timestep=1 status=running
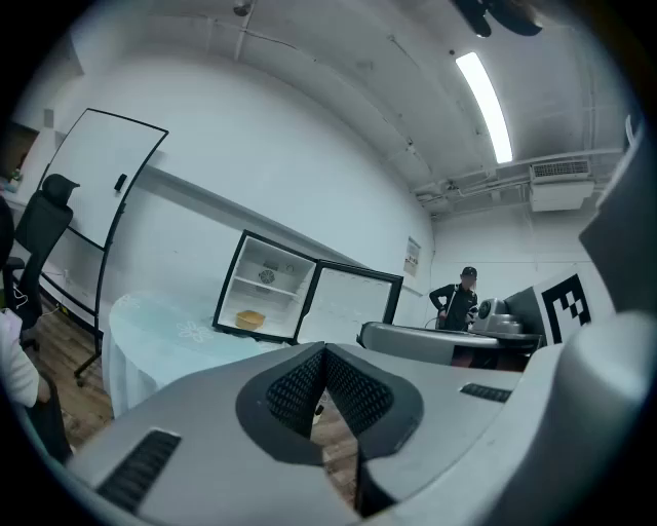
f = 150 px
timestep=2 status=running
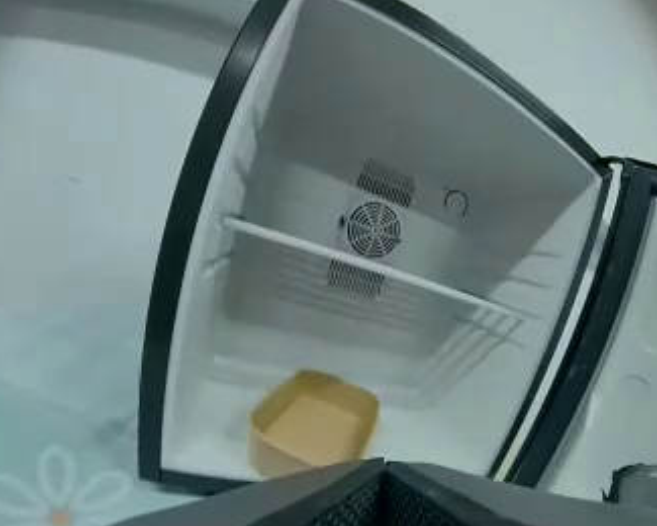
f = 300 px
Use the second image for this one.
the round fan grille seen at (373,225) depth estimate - 0.45 m
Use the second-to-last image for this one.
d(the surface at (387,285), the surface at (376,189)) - 1.62 m
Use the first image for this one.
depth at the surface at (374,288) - 0.64 m
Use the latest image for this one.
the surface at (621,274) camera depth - 0.23 m
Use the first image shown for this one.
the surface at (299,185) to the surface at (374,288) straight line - 1.12 m
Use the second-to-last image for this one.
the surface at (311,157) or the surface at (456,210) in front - the surface at (311,157)
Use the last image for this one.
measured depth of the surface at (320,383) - 0.39 m
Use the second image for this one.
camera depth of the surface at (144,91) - 0.65 m
